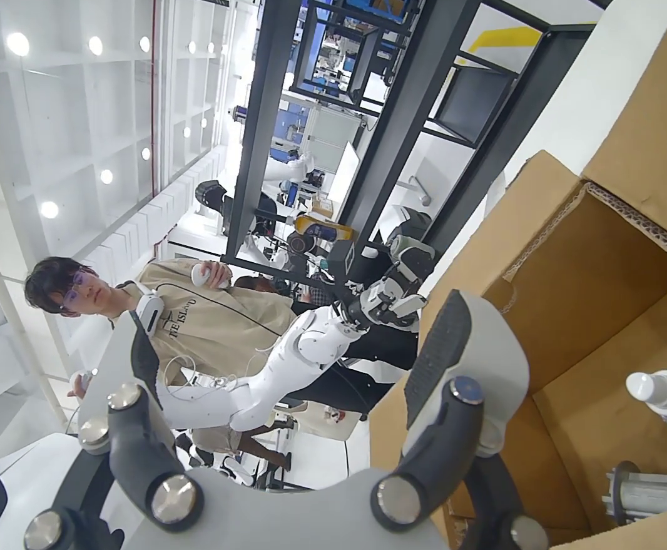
Prompt: What is the distance between the camera and pixel (370, 173) (cm)? Just the number.
Response: 81.7

Prompt: Depth of pixel (11, 467) from the viewer (cm)? Just the number.
Response: 33.3

Prompt: What's the spatial distance between pixel (398, 283) and pixel (11, 467) (cm)? Just the number.
Response: 61.4

Prompt: Find the distance between pixel (568, 67) and pixel (513, 373). Measure in cm. Just the number.
Response: 98.5

Prompt: Pixel (370, 173) to pixel (189, 366), how far (cm)? Just the number.
Response: 73.9

